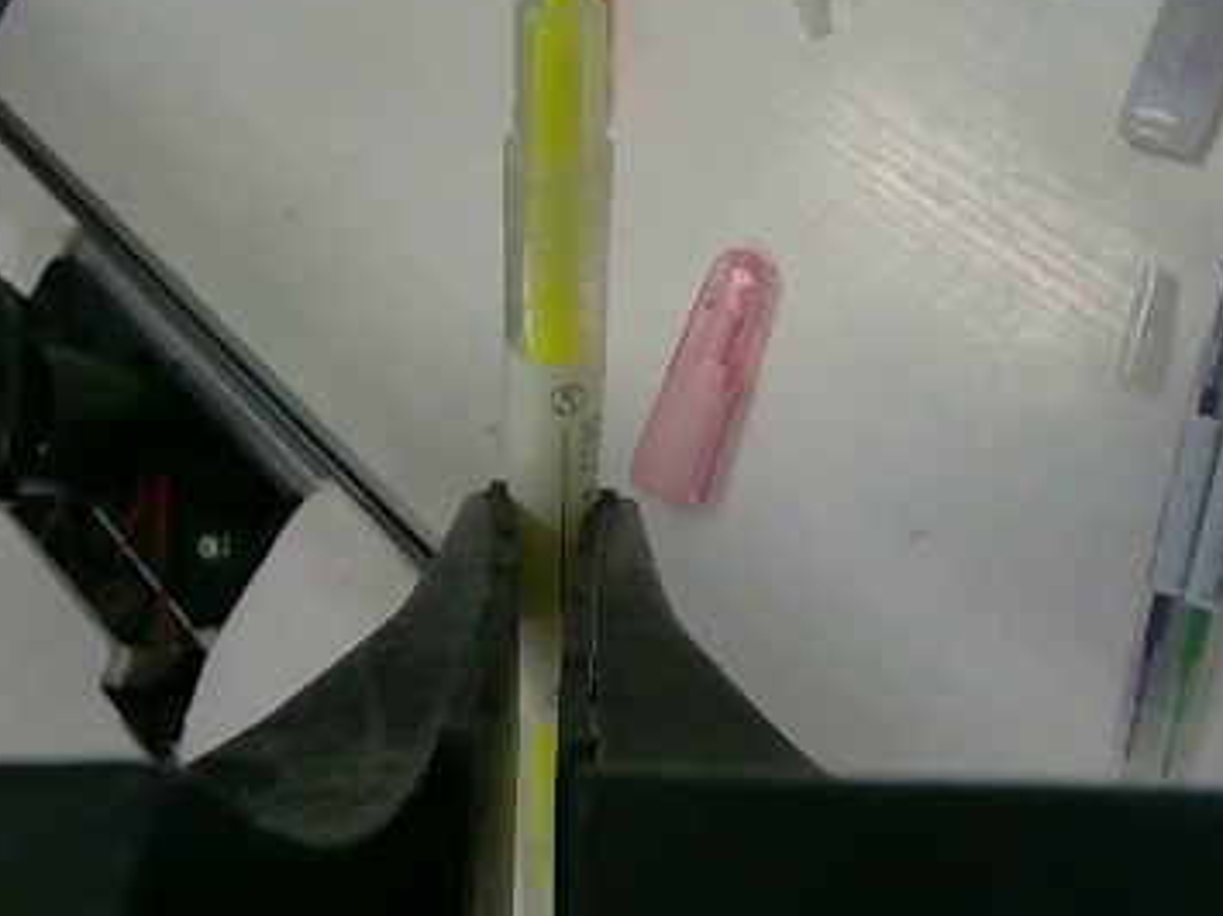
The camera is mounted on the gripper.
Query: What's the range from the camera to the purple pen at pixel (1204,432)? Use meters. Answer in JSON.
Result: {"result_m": 0.360}
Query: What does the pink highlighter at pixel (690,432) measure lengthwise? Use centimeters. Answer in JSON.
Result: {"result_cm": 8.6}
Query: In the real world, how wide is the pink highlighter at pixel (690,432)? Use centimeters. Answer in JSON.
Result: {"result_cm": 2.7}
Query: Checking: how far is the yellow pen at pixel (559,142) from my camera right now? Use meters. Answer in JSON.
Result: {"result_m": 0.121}
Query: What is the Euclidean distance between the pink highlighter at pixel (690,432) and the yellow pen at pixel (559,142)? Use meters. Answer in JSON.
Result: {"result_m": 0.319}
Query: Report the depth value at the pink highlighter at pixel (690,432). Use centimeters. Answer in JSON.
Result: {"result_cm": 43.5}
